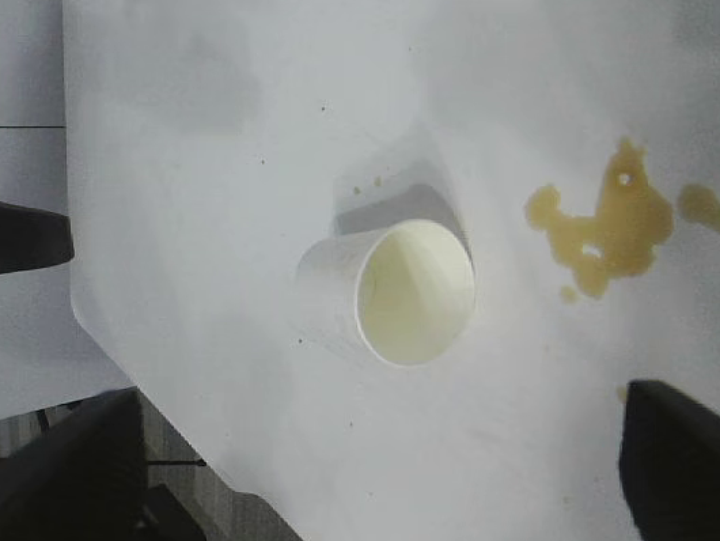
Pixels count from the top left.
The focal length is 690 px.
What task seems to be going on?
A gripper seems to be clearing up a tabletop with a cup and a brown spill on it.
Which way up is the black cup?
The cup is white, and it's on its side.
Tell me if the stain at pixel [610, 226] is farther away than the cup at pixel [386, 294]. Format: JSON
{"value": false}
Which has the larger distance to the camera, pixel [675, 8] or pixel [103, 294]? Format: JSON
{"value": "pixel [103, 294]"}
Could you work out the distance between pixel [103, 294] and the stain at pixel [610, 226] (inches)? Format: JSON
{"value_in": 24.4}
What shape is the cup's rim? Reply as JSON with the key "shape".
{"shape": "round"}
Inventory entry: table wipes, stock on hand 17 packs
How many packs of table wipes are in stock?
There are 17 packs of table wipes in stock.
